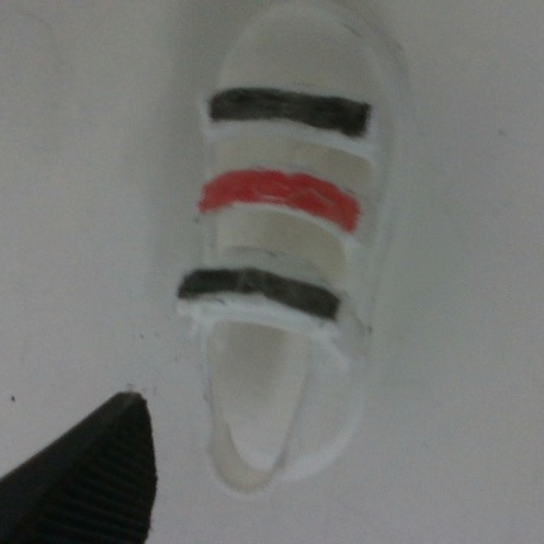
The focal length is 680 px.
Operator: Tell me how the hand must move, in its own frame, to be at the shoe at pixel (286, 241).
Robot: left by 0.013 meters; up by 0.025 meters; forward by 0.047 meters
